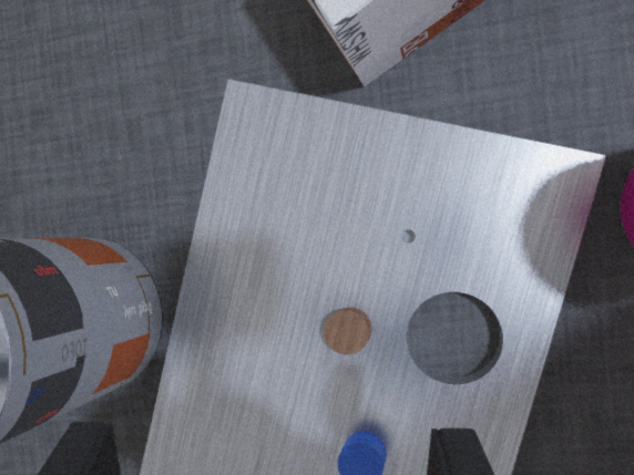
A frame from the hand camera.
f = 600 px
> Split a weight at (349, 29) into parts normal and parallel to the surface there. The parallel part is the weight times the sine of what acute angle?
90 deg.
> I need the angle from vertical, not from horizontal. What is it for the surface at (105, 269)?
0 deg.
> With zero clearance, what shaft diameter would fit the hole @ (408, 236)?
5 millimetres.
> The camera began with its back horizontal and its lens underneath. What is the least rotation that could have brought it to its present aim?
12 deg.
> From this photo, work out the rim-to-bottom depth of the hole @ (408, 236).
8 millimetres.
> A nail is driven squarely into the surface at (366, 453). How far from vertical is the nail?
1 deg.
